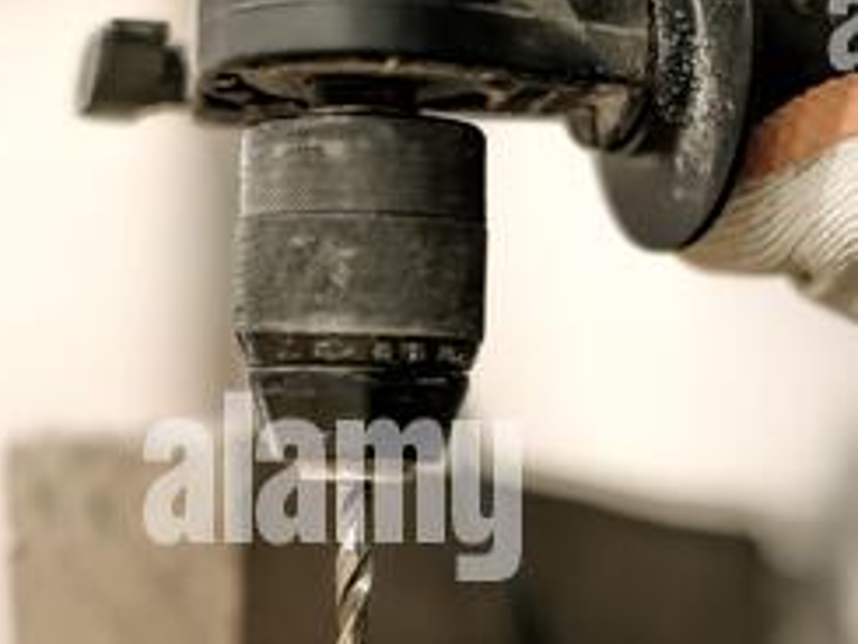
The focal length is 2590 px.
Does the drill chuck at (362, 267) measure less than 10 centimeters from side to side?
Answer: Yes
